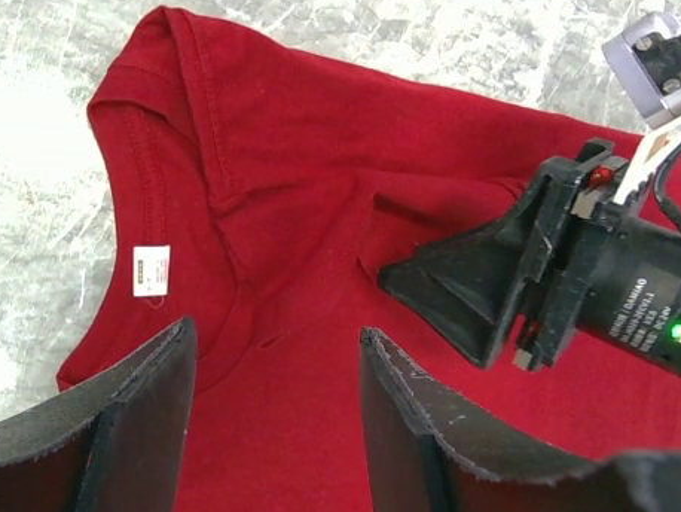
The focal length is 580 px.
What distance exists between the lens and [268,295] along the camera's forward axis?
32.8cm

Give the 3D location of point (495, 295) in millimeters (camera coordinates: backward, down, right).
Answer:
(-283, 19, 74)

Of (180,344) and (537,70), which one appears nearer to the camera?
(180,344)

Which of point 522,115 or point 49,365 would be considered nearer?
point 49,365

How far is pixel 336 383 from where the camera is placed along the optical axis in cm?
35.5

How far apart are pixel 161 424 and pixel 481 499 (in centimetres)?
7.6

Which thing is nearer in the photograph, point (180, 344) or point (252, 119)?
point (180, 344)

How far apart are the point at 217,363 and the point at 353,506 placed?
0.134 m

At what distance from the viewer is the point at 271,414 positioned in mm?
338

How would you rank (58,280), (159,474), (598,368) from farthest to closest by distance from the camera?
(598,368), (58,280), (159,474)

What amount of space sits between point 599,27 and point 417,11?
153 millimetres

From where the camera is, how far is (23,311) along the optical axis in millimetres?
278

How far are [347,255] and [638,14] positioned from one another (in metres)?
0.294

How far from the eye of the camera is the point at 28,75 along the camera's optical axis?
272mm

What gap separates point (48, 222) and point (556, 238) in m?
0.238

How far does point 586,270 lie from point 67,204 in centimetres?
24.3

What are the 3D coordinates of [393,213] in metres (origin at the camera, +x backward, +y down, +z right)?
(-0.355, -0.025, 0.031)

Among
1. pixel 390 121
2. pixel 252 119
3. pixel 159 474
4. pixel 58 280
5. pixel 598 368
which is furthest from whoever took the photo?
pixel 598 368

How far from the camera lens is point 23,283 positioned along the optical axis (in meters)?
0.277

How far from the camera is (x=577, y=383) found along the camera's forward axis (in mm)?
444

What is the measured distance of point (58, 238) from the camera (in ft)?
0.928

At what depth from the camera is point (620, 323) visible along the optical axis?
253 mm

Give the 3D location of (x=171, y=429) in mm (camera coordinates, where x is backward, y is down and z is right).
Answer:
(-120, 37, -36)
